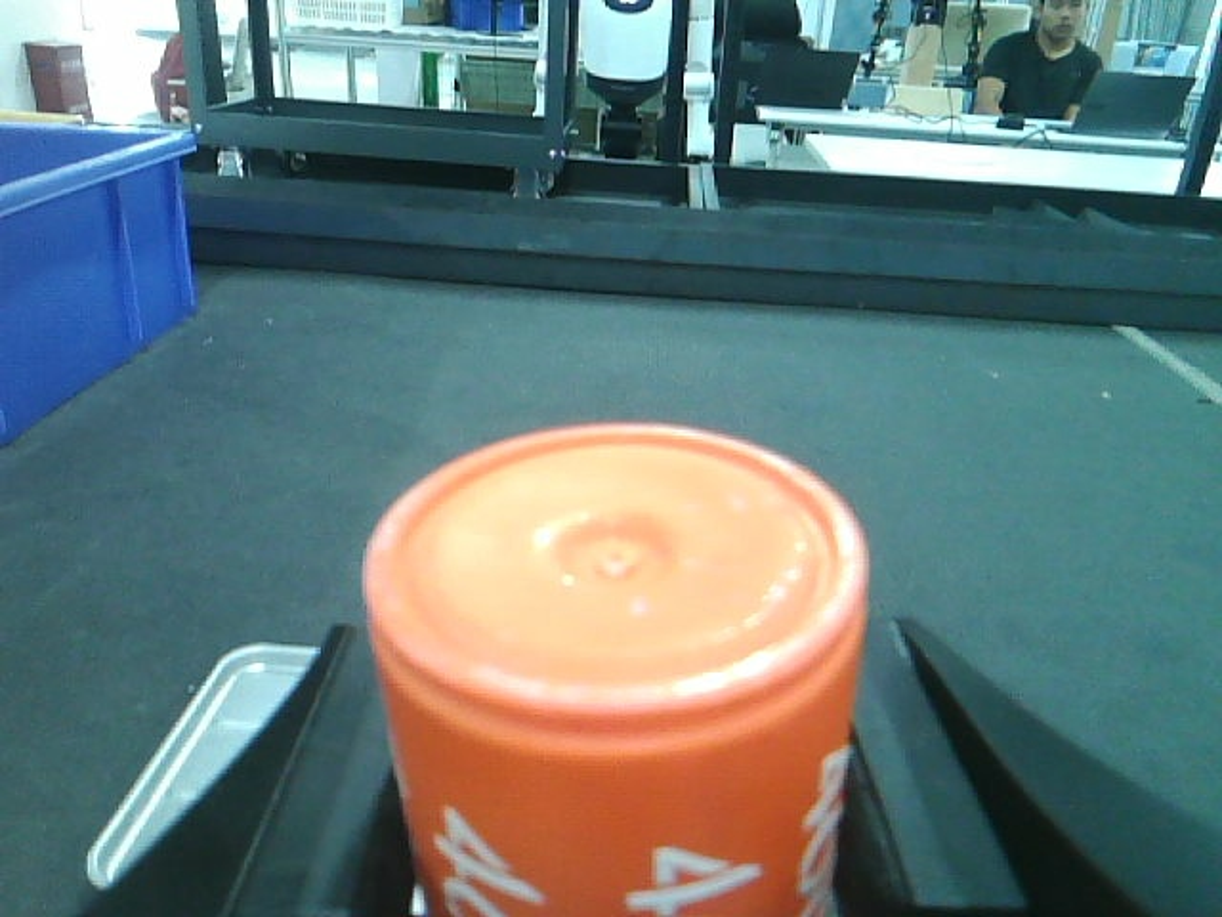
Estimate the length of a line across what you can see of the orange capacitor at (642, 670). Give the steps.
Actual span ~ 3.9 cm
Opposite edges: (377, 670), (858, 670)
Span in pixels = 858 - 377 = 481 px
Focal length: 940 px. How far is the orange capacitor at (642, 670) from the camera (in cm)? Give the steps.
Depth = focal length * actual span / span in pixels = 940 * 3.9 / 481 = 7.6 cm
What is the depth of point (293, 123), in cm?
172.0
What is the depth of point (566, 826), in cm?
6.5
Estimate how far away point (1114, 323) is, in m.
1.039
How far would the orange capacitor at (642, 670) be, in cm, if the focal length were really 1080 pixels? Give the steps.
Depth = focal length * actual span / span in pixels = 1080 * 3.9 / 481 = 8.8 cm
